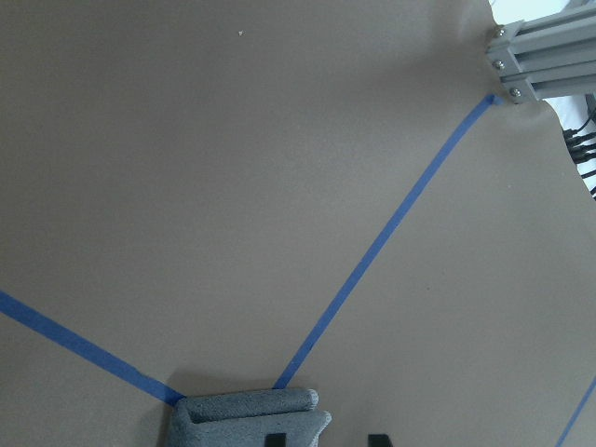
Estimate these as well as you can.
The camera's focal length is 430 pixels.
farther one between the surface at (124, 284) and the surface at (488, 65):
surface at (488, 65)
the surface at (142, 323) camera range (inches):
11.2
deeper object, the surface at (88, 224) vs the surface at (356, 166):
surface at (356, 166)
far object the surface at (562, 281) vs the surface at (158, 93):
surface at (562, 281)
